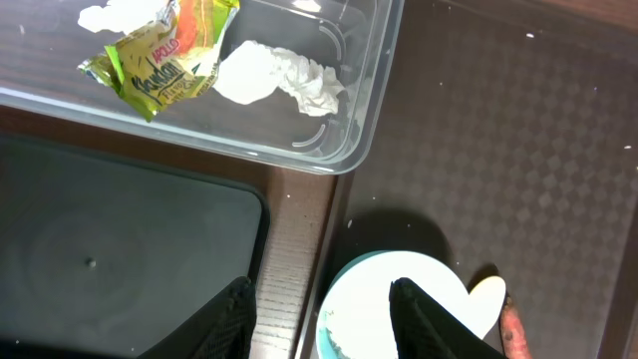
1. Suppose the carrot-like stick at (513, 334) gets packed so it sits right over the crumpled white tissue at (284, 80). In the photo, does the carrot-like stick at (513, 334) move left or right? Answer in JSON.
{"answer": "left"}
2. Would a rightward swipe starting at the carrot-like stick at (513, 334), as seen by the camera, head toward the crumpled white tissue at (284, 80)? Answer in JSON.
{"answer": "no"}
3. A scanner reads this picture one horizontal line at a time, beginning with the top line. Which of the crumpled white tissue at (284, 80) or the carrot-like stick at (513, 334) does it reach first? Answer in JSON.
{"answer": "the crumpled white tissue"}
4. A scanner reads this picture one horizontal line at a time, beginning with the top line. Which of the orange-yellow-green wrapper at (159, 60) or the carrot-like stick at (513, 334) does it reach first? Answer in JSON.
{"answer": "the orange-yellow-green wrapper"}
